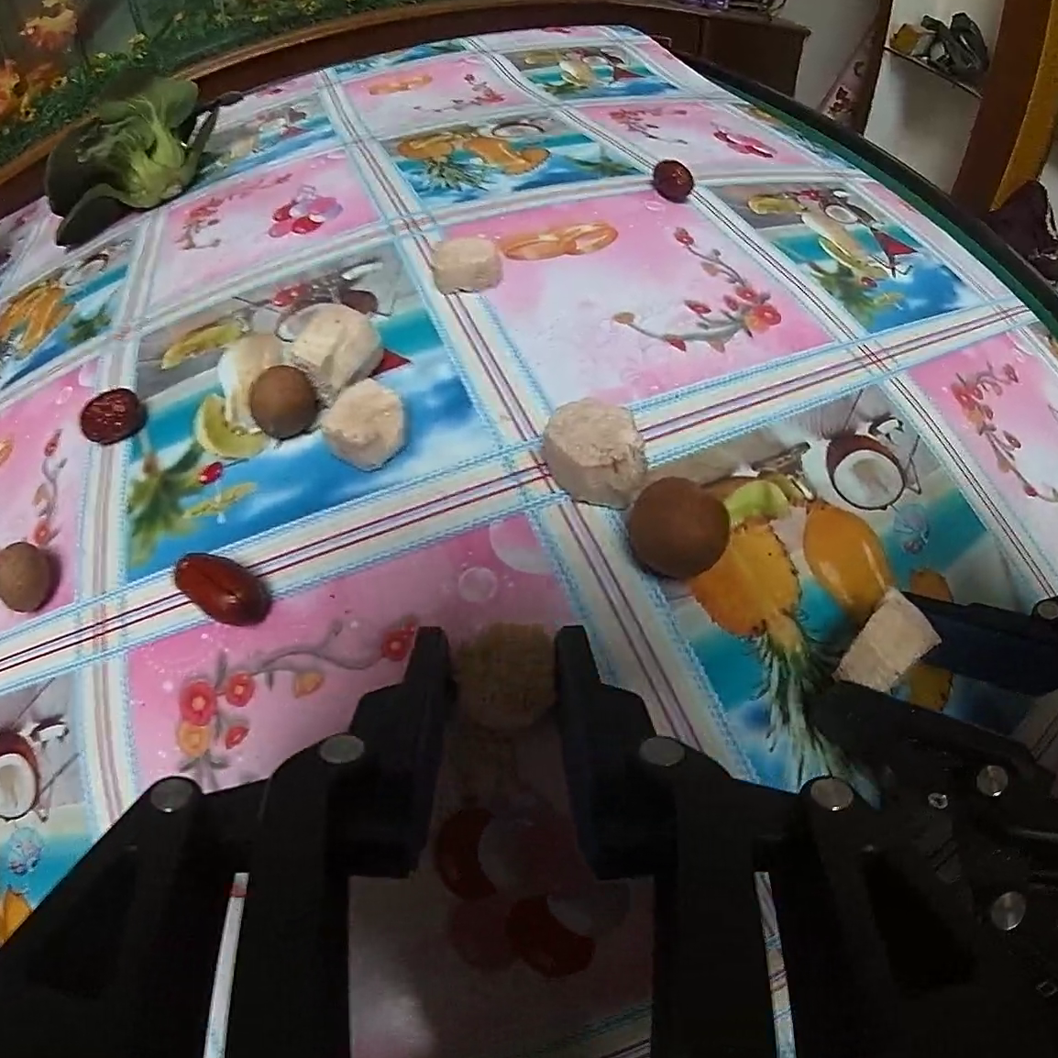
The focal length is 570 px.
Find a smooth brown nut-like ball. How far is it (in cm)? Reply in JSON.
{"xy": [677, 526], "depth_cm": 12.5}
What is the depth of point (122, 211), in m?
0.296
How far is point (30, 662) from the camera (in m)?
0.131
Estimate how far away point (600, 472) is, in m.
0.140
